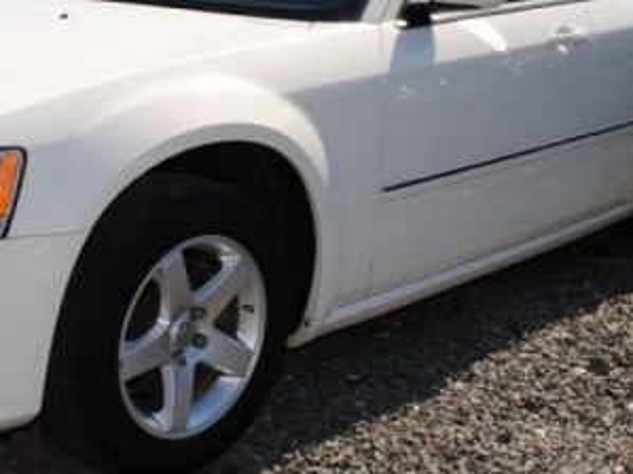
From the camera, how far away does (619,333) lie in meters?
4.64

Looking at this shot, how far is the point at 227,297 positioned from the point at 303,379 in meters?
0.83

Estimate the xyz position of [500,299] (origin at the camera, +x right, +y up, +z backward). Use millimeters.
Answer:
(697, -234, -4922)

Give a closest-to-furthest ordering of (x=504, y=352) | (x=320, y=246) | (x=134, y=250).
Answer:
(x=134, y=250), (x=320, y=246), (x=504, y=352)

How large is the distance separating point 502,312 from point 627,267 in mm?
900

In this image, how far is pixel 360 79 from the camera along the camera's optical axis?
362cm

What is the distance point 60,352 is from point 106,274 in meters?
0.21

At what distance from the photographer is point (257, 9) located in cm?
380

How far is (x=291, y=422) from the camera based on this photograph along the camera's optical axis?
377 centimetres

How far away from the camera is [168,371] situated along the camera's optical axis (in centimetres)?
326

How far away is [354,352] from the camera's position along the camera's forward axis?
4328 millimetres

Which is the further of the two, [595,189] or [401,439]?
[595,189]

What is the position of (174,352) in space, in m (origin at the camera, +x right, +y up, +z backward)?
(-0.37, -0.30, -3.25)

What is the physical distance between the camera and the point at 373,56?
12.1 ft

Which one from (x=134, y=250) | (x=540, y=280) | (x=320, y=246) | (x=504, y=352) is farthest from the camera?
(x=540, y=280)

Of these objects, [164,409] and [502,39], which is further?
[502,39]

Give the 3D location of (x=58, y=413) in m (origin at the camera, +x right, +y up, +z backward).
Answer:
(-0.62, -0.42, -2.99)

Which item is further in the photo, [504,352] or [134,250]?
[504,352]

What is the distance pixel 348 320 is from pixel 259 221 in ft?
1.99

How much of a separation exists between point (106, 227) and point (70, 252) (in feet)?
0.43

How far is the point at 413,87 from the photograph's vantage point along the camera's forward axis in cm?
380

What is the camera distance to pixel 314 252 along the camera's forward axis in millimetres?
3600

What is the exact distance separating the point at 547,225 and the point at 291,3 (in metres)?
1.37
